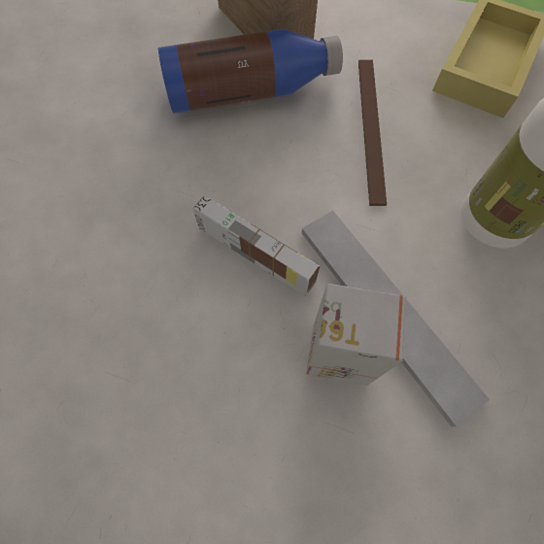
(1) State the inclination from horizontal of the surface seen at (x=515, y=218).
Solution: 90°
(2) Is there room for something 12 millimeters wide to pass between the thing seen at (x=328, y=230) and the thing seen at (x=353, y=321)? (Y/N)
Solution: N
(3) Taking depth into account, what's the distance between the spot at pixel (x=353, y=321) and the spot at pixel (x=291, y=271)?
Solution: 79 millimeters
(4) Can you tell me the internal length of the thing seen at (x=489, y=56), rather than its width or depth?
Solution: 97 millimeters
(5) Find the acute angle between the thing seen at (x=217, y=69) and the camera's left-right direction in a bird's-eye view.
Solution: 12°
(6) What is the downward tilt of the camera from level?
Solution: 67°
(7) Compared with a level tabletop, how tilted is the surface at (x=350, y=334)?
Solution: 0°
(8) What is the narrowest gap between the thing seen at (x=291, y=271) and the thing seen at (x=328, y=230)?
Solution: 15 millimeters
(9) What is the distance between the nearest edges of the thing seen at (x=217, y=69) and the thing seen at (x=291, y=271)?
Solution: 97 millimeters
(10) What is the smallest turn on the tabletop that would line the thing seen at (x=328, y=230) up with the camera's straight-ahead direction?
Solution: 33°
